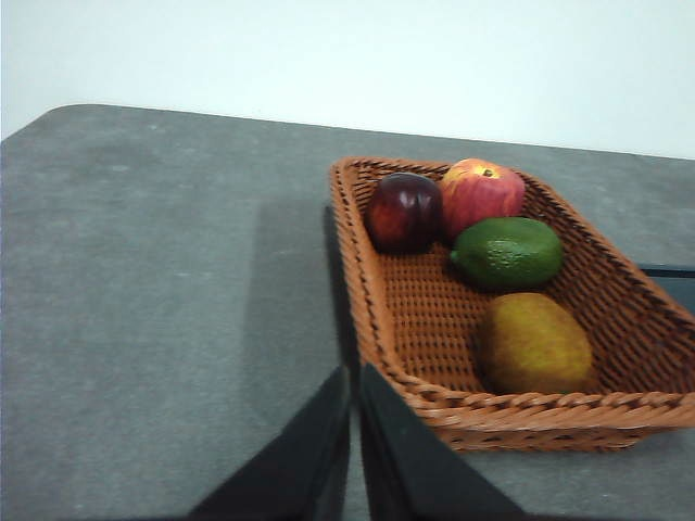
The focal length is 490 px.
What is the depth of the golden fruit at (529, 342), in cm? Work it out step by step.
Actual size ≈ 6.1 cm
Edges: (477, 342), (590, 342)
Apparent size = 590 - 477 = 113 px
Distance = focal length × actual size / apparent size = 490 × 6.1 / 113 = 26.5 cm
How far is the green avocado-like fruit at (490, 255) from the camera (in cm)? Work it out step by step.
Actual size ≈ 7.9 cm
Edges: (450, 255), (561, 255)
Apparent size = 561 - 450 = 111 px
Distance = focal length × actual size / apparent size = 490 × 7.9 / 111 = 34.9 cm
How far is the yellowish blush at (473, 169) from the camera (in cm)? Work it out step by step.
Actual size ≈ 4.5 cm
Edges: (446, 173), (499, 166)
Apparent size = √((499 - 446)² + (173 - 166)²) = 53 px
Distance = focal length × actual size / apparent size = 490 × 4.5 / 53 = 41.6 cm
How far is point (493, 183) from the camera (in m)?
0.385
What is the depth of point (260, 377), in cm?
28.1
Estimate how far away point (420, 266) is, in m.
0.393
